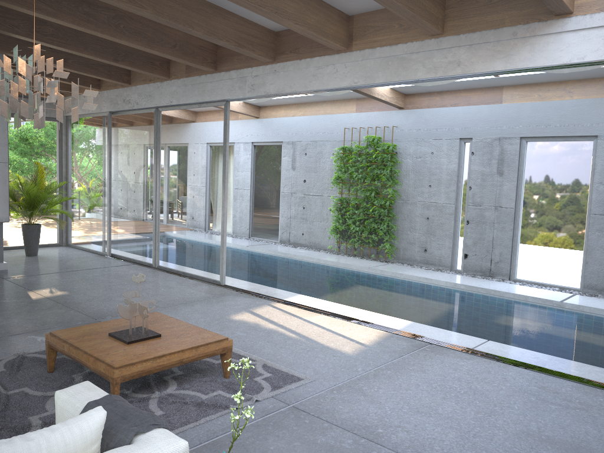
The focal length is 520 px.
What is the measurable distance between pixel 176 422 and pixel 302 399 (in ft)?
3.21

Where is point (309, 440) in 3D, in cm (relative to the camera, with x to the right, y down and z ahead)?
(5, 138, 336)

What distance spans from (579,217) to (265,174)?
728 cm

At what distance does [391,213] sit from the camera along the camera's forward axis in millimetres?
10478

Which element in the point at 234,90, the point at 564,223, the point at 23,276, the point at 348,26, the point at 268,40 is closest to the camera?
the point at 348,26

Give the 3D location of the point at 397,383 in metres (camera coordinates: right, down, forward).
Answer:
(0.80, 1.31, 4.38)

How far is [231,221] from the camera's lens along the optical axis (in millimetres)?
14130

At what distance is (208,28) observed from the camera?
591cm

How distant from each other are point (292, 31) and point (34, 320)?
451 centimetres

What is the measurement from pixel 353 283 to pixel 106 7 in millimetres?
5391

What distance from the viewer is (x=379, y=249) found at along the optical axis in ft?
35.0

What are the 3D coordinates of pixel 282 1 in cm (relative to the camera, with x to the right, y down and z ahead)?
(-19, -220, 511)

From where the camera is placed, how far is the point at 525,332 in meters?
6.23

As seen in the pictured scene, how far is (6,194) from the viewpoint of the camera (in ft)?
27.3

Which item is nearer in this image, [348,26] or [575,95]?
[348,26]

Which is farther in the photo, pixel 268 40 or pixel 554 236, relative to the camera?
pixel 554 236

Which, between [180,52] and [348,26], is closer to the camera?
[348,26]

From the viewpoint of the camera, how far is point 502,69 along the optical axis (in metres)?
4.81

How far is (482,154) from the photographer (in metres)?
9.34

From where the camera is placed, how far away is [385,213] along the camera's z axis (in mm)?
10473

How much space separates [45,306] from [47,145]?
560 cm

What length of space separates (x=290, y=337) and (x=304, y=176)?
7099 mm

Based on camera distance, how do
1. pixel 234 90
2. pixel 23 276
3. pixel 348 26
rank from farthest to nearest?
1. pixel 23 276
2. pixel 234 90
3. pixel 348 26
